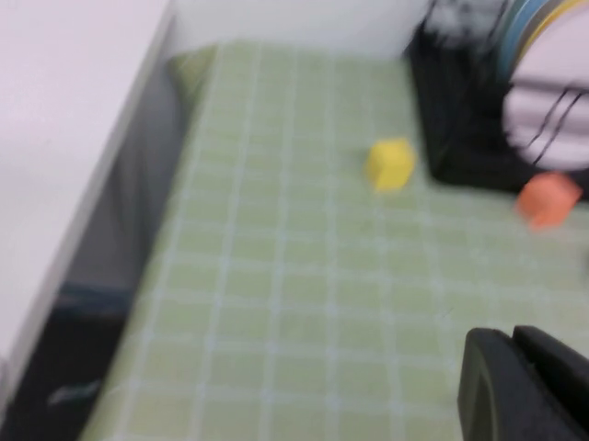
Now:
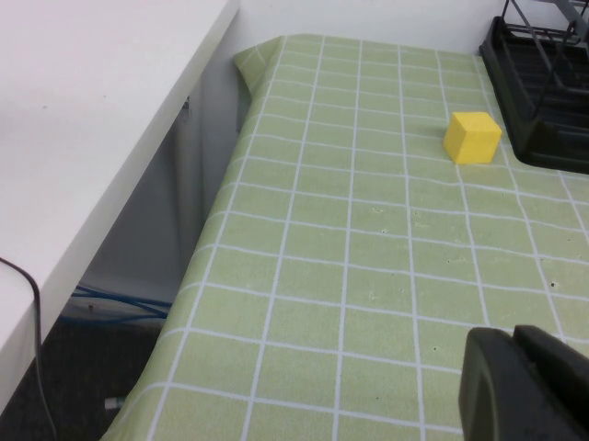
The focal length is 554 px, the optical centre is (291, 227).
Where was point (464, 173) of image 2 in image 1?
[382, 200]
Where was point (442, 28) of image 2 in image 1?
[369, 38]
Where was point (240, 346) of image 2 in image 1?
[183, 391]
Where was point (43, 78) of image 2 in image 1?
out of view
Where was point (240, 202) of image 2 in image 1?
[180, 242]
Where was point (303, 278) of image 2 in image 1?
[237, 319]
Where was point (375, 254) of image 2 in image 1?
[300, 291]
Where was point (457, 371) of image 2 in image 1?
[364, 400]
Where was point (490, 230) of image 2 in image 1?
[400, 260]
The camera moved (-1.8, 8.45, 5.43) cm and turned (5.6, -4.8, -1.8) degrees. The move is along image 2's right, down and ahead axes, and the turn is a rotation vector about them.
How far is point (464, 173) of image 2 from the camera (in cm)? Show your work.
In image 1: (382, 200)
Lens distortion: small
Corrected for the turn = (382, 200) rotated by (-5.6, 4.8, 1.8) degrees = (430, 258)
Shift in y = 258 - 173 = 85 px
Pixels from centre = 258 - 227 = 31 px
Depth = (focal length · move down - pixels from centre · move ahead) / shift = (554 · 8.45 - 31 · 5.43) / 85 = (4681.3 - 168.33) / 85 = 4512.97 / 85 = 53.1 cm
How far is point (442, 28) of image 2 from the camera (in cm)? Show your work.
In image 1: (369, 38)
Lens distortion: small
Corrected for the turn = (369, 38) rotated by (-5.6, 4.8, 1.8) degrees = (419, 97)
Shift in y = 97 - 28 = 69 px
Pixels from centre = 97 - 227 = -130 px
Depth = (focal length · move down - pixels from centre · move ahead) / shift = (554 · 8.45 - (-130) · 5.43) / 69 = (4681.3 - (-705.9)) / 69 = 5387.2 / 69 = 78.1 cm
